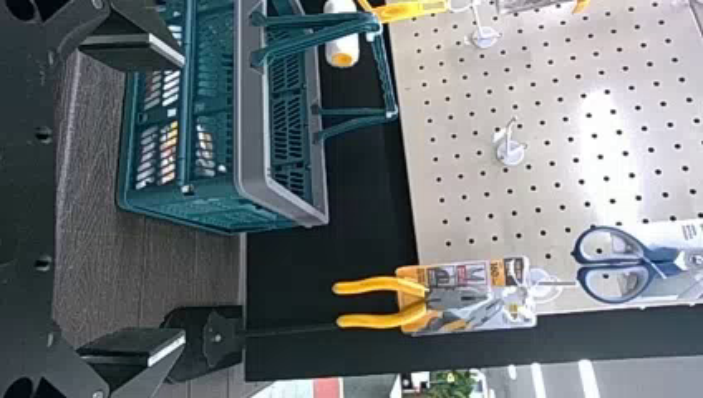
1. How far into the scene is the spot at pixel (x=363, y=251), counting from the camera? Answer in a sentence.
The range from the camera to the spot at pixel (x=363, y=251) is 51.0 cm.
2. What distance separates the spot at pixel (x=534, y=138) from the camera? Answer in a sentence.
The z-distance from the camera to the spot at pixel (x=534, y=138) is 47.5 cm.
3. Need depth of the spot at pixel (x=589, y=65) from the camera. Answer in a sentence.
The range from the camera to the spot at pixel (x=589, y=65) is 48.3 cm.
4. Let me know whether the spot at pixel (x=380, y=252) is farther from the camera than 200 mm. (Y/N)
Y
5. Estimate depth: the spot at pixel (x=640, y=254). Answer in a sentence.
Measured from the camera, the spot at pixel (x=640, y=254) is 34.1 cm away.
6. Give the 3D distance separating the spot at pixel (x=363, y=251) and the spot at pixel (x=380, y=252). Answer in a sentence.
The 3D distance between the spot at pixel (x=363, y=251) and the spot at pixel (x=380, y=252) comes to 2.4 cm.
